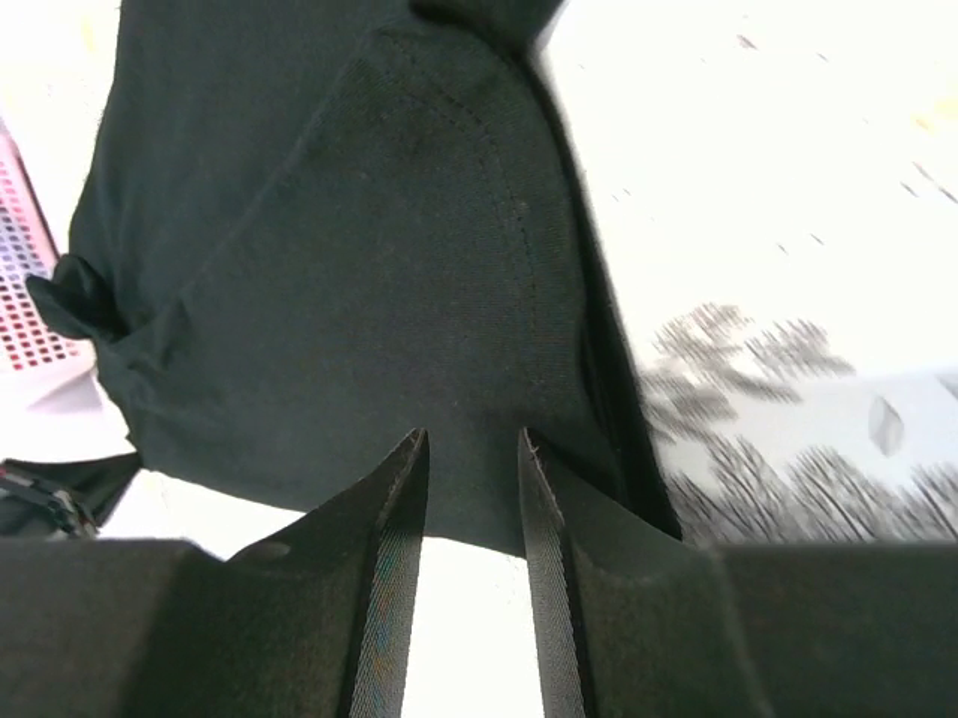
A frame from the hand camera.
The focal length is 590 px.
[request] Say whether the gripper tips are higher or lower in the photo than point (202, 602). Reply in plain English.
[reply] The gripper tips are higher in the photo.
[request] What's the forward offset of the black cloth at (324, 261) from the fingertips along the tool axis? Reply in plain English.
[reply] Counting only the direction the gripper points, the black cloth at (324, 261) is ahead of the jaw tips by 7.4 cm.
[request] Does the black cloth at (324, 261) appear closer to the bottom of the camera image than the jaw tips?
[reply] No.
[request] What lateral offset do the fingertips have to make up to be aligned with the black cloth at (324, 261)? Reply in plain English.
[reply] Relative to the jaws, the side-to-side position of the black cloth at (324, 261) is 5.2 cm to the left.
